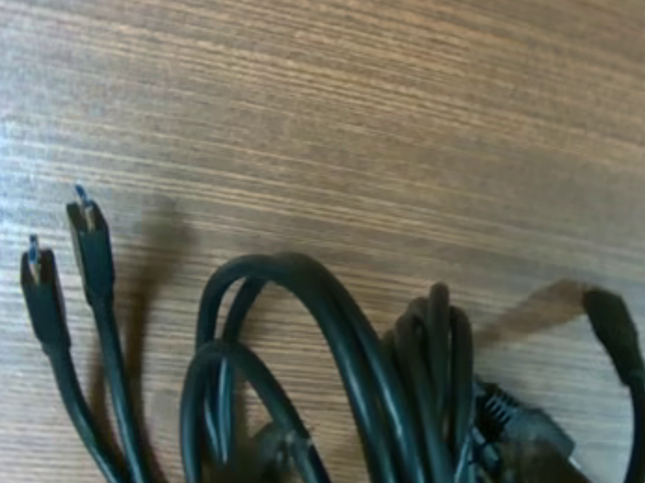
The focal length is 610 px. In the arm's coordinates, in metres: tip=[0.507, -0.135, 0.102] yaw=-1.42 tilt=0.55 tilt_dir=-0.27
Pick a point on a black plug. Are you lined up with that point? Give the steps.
Black plug: pixel (39, 270)
Where the gripper would land: (369, 413)
Error right in the picture: about -0.084 m
Error up in the picture: about 0.028 m
Picture right, in the arm's axes = (cos(yaw), sin(yaw)) = (cos(-1.42), sin(-1.42)) = (0.150, -0.989)
Picture up, in the arm's axes = (-sin(yaw), cos(yaw)) = (0.989, 0.150)
Move = error right * picture right + error up * picture up = -0.084 * (0.150, -0.989) + 0.028 * (0.989, 0.150) = (0.015, 0.087) m
New position = tip + move = (0.507, -0.135) + (0.015, 0.087) = (0.522, -0.048) m
Distance to move = sqrt(0.015^2 + 0.087^2) = 0.088 m
Lined up (within 0.02 m)? 0.088 >= 0.02, so no
